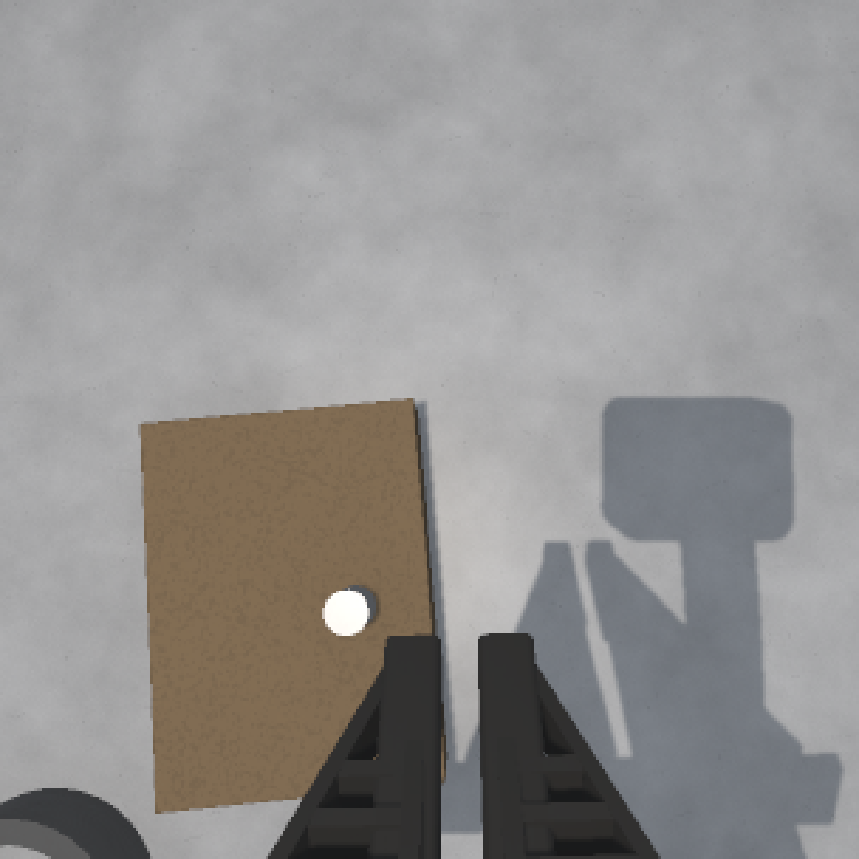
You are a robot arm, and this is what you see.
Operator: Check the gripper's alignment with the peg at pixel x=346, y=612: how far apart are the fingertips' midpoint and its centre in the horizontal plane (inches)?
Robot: 1.9 in
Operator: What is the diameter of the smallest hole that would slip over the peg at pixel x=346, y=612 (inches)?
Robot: 0.7 in
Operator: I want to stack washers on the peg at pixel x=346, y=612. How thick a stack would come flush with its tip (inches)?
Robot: 1.2 in
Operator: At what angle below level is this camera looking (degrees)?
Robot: 84°
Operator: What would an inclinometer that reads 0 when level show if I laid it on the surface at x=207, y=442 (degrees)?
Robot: 0°
